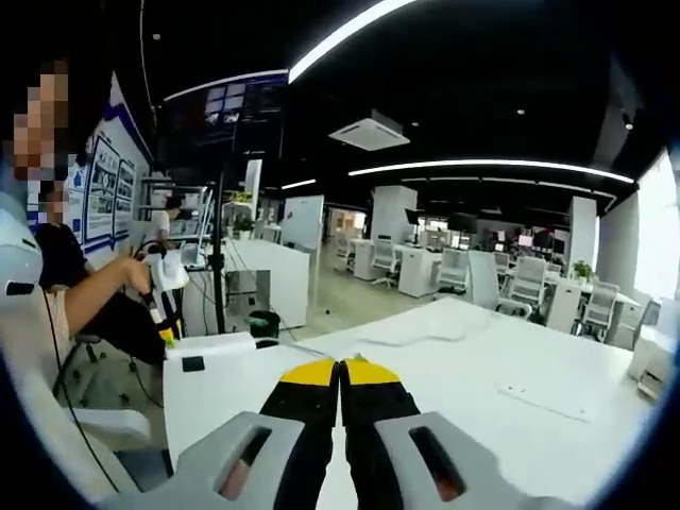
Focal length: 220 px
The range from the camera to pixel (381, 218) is 5.447 m.
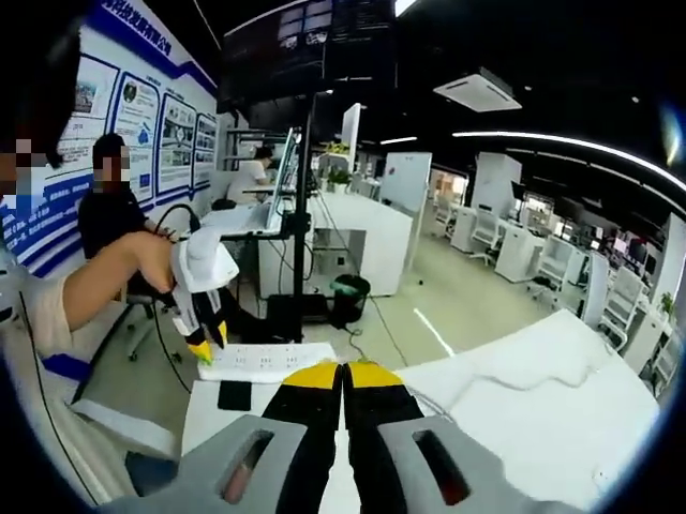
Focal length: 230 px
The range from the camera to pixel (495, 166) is 4.324 m.
